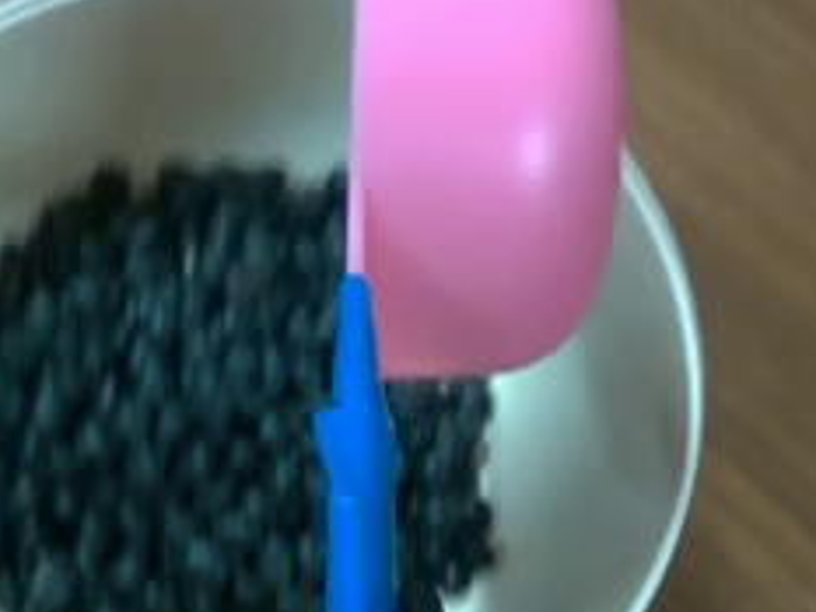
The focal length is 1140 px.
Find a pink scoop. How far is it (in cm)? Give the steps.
Position in the image: (485, 92)
Endpoints: (356, 116), (623, 123)
Size in the image = sqrt((623 - 356)^2 + (123 - 116)^2) = 267 px
Physical size ≈ 3.4 cm
Distance = focal length * physical size / size in the image = 1140 * 3.4 / 267 = 14.5 cm
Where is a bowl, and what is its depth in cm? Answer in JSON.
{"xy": [173, 54], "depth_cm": 24.9}
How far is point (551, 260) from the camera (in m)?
0.142
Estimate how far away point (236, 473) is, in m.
0.239
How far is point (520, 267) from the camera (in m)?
0.142
